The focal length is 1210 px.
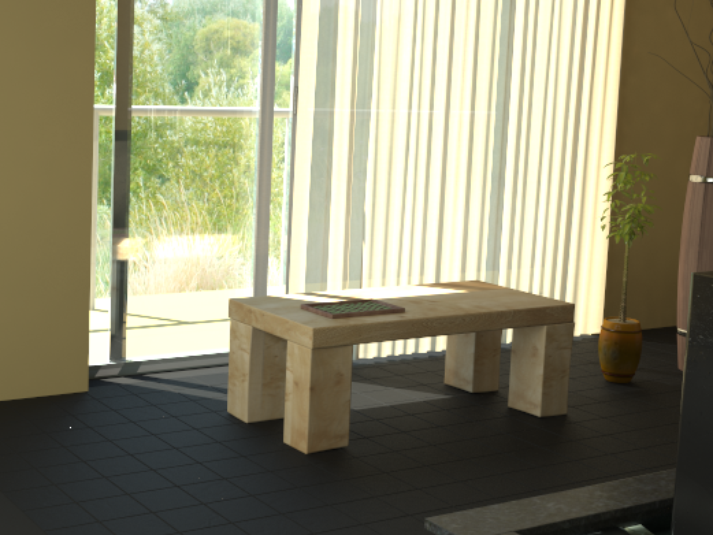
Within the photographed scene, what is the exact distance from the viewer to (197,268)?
4.75 meters

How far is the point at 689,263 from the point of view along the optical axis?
513 cm

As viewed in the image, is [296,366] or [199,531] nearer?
[199,531]

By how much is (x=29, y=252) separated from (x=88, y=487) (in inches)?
42.9

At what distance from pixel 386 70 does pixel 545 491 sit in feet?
6.42

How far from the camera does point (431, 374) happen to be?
493cm

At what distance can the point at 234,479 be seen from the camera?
139 inches

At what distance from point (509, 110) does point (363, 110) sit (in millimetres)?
784

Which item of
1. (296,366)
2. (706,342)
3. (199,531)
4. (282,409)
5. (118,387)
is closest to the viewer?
(706,342)

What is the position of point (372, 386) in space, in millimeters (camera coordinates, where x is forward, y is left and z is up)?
(4677, -59, -452)

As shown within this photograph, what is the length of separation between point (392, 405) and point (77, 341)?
1.16m

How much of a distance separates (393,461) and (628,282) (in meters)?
2.53

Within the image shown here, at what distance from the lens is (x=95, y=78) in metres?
4.37

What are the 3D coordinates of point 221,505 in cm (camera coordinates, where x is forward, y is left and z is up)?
(331, 37, -65)

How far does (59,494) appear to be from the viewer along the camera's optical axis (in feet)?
10.9

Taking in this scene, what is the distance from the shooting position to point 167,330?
471 cm

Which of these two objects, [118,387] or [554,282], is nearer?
[118,387]

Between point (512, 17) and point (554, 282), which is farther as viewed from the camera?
point (554, 282)

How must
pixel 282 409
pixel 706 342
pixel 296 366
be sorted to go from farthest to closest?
pixel 282 409 → pixel 296 366 → pixel 706 342

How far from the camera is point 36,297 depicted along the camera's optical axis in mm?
4190

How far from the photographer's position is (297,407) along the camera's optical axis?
3.83 m

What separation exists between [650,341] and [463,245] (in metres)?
1.13

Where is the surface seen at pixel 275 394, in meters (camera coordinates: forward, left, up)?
(4.14, 0.28, -0.43)
